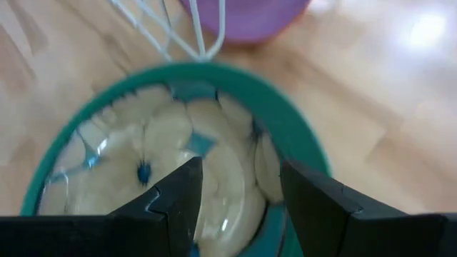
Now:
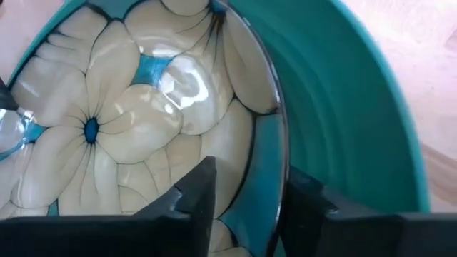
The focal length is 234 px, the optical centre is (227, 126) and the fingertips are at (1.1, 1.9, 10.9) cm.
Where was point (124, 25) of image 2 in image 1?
[186, 106]
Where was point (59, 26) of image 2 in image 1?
[135, 88]
